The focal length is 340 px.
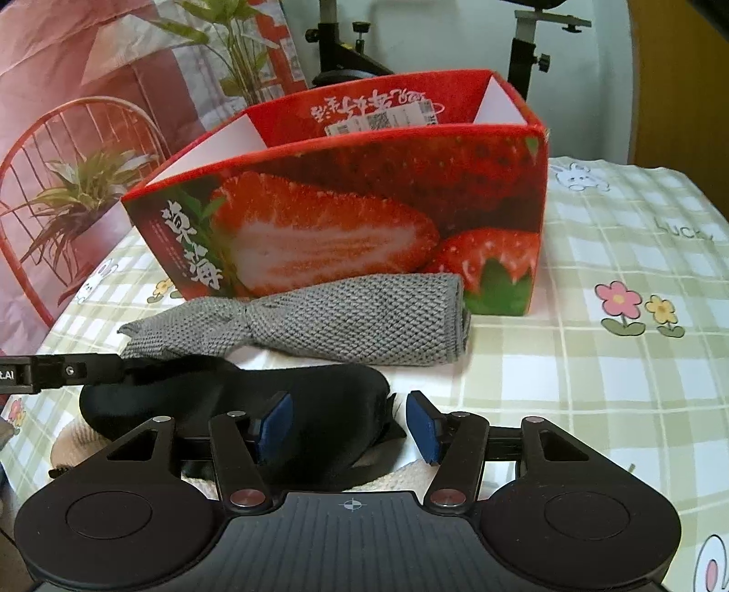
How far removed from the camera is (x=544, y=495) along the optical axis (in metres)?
0.05

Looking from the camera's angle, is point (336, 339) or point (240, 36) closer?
point (336, 339)

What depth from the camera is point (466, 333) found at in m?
0.20

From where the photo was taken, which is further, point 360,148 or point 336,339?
point 336,339

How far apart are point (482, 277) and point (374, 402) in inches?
3.97

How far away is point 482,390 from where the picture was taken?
18.5 centimetres

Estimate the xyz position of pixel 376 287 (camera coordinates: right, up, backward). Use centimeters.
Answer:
(1.7, 1.9, -20.1)

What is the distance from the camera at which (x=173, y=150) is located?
2.010ft

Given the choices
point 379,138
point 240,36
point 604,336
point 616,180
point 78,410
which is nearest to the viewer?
point 379,138

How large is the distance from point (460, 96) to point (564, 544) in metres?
0.38

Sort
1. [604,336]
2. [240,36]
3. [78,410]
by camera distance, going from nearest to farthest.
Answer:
[604,336], [78,410], [240,36]

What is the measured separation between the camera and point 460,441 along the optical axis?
0.08 meters

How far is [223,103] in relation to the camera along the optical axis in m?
0.67

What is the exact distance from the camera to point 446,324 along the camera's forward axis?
178 millimetres

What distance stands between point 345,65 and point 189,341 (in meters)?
1.03

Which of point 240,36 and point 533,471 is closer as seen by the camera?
point 533,471

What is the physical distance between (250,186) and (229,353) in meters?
0.12

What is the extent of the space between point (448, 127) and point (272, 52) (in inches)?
35.73

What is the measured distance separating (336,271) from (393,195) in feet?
0.24

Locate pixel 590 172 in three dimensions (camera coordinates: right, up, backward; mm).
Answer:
(307, 186, -321)

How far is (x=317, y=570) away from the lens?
1.58 inches

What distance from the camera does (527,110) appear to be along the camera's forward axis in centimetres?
14.6

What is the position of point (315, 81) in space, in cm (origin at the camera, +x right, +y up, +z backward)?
(-10.7, 78.4, -92.3)
